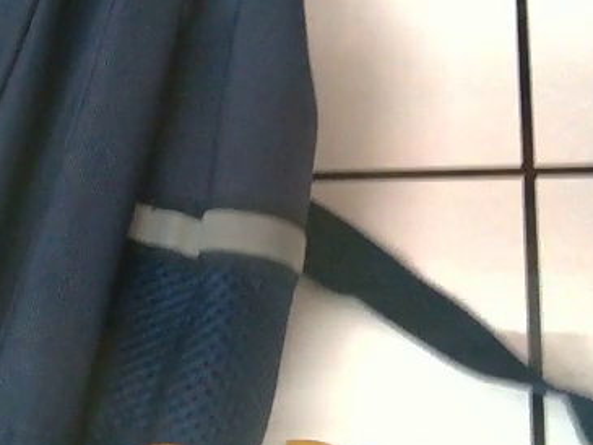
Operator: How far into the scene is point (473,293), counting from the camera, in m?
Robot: Roughly 0.212 m from the viewpoint.
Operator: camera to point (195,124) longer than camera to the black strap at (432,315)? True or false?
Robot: false
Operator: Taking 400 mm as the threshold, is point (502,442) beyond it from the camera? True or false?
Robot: false
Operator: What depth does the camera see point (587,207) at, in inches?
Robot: Somewhere near 8.5 in.
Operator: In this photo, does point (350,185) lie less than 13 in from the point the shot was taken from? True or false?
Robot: true
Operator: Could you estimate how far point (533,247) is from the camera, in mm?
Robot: Approximately 214 mm.
